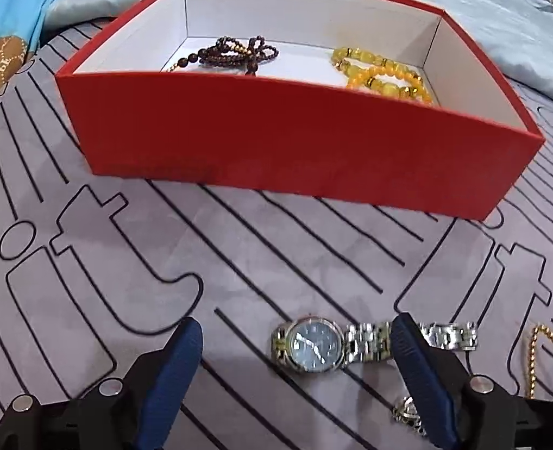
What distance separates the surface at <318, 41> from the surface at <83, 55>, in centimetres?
roughly 20.1 cm
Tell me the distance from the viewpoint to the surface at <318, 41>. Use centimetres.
roughly 26.0 cm
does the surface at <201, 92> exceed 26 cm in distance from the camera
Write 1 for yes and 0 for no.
0
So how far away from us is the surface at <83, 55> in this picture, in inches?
roughly 5.1 in
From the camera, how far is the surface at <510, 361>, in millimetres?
roughly 122 mm
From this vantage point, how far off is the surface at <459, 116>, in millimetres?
roughly 112 mm
